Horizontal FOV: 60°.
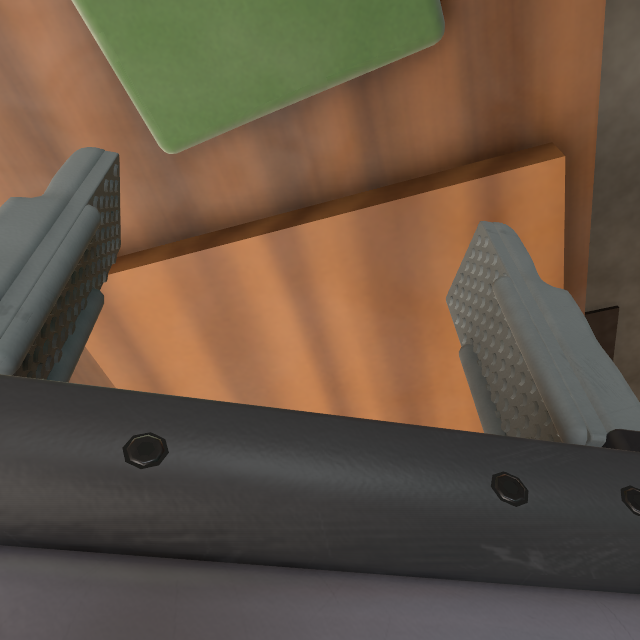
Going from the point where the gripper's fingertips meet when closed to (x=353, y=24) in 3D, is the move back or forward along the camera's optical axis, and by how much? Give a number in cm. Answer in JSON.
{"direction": "forward", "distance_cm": 4.4}

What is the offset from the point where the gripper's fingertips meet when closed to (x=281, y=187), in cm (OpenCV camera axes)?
(-1.2, -3.5, 9.5)

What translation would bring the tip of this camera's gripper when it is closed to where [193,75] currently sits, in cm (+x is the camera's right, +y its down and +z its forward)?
(-4.1, -6.7, 5.2)

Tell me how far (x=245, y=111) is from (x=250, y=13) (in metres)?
0.03

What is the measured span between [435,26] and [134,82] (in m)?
0.11

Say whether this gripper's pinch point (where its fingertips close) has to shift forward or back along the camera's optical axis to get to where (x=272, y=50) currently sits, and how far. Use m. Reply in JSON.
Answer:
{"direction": "forward", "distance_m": 0.048}

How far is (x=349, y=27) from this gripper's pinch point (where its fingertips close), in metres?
0.09

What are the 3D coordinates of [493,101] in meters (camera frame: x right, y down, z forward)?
(0.071, -0.090, 0.226)

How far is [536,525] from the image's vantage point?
6.4cm

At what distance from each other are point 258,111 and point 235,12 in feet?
0.11

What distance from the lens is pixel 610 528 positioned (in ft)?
0.21

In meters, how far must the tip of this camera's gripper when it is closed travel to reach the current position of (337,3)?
0.10

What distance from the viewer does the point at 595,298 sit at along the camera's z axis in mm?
1394

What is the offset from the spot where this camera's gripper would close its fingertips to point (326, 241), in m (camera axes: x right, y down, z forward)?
(0.009, -0.011, 0.096)

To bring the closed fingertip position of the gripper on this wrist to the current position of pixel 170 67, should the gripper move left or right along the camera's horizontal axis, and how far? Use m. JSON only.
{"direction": "left", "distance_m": 0.049}

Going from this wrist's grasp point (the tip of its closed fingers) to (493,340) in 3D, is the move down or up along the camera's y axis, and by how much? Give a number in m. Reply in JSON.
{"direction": "down", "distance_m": 0.029}

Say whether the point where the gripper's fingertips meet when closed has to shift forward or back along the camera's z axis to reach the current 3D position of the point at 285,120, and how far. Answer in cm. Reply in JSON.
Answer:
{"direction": "forward", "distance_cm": 7.6}

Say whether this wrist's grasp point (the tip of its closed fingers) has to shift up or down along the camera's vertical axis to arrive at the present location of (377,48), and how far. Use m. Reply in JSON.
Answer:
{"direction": "up", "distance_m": 0.075}

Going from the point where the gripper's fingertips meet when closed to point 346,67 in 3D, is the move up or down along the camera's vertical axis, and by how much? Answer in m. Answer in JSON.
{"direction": "up", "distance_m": 0.070}

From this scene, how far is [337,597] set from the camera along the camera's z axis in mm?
52
